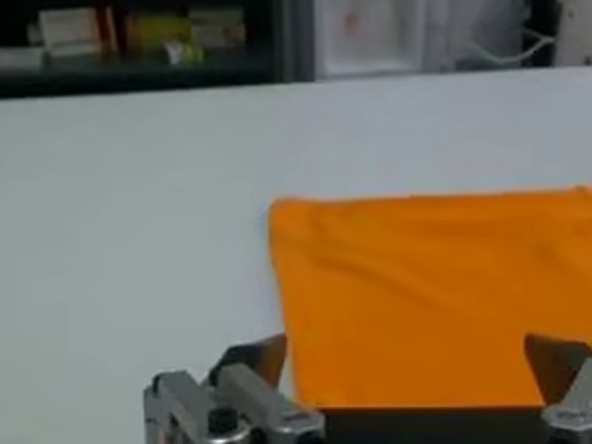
Please report the distance between the lens and point x=30, y=322. -> Roughly 384 millimeters.
How far into the scene is point x=26, y=374, counting from the camera? -> Roughly 352 millimeters.
What's the depth of point x=587, y=154 in this frame? -> Roughly 533 millimeters.
Which one is more in the foreground, point x=411, y=150 or point x=213, y=45? -> Point x=411, y=150.
Give me the depth of point x=480, y=337. -> Roughly 355 millimeters.
How far into the scene is point x=296, y=32, counting from the camera? -> Roughly 1699 millimeters.
